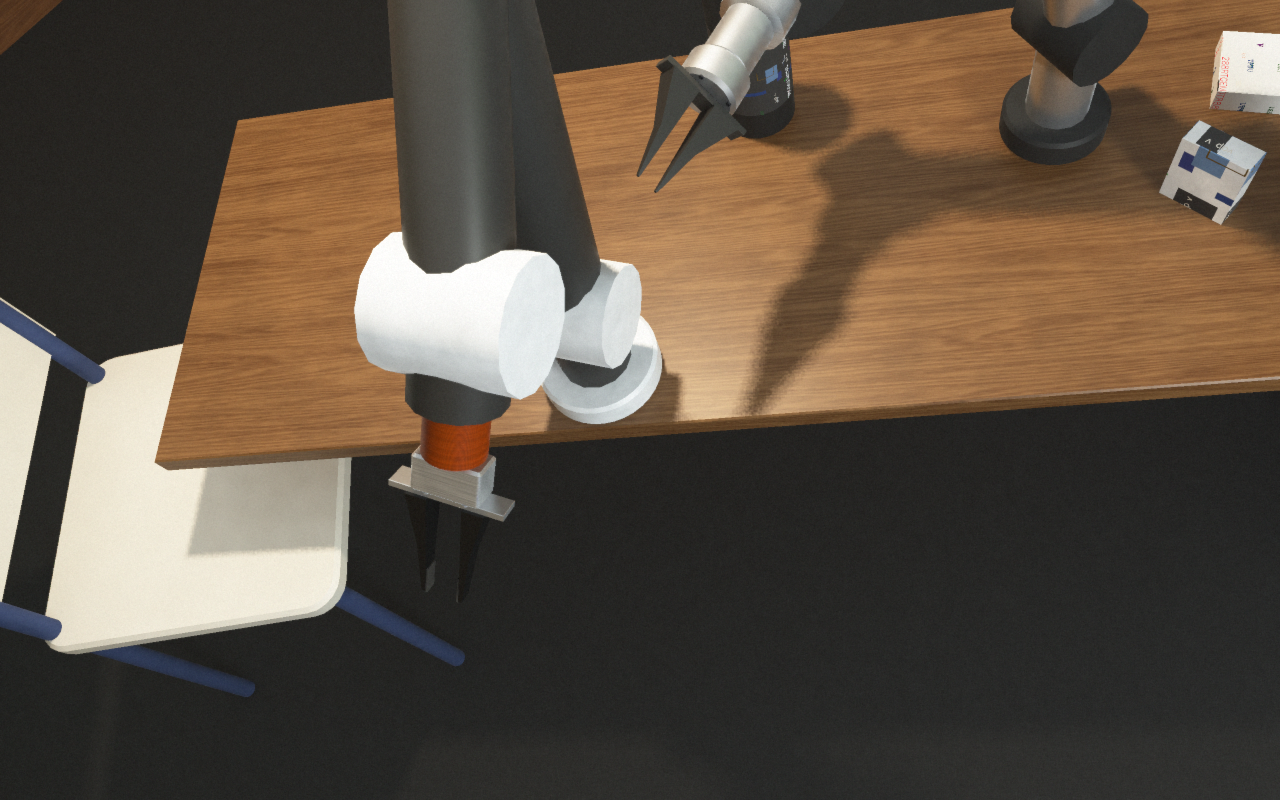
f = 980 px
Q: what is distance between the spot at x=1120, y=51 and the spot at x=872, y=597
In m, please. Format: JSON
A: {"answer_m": 0.878}
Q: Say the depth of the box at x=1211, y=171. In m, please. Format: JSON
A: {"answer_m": 0.968}
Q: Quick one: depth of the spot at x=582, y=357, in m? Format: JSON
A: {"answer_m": 0.937}
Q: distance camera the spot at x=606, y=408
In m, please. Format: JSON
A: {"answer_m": 1.027}
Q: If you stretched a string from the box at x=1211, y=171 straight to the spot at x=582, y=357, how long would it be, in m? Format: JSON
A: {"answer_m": 0.648}
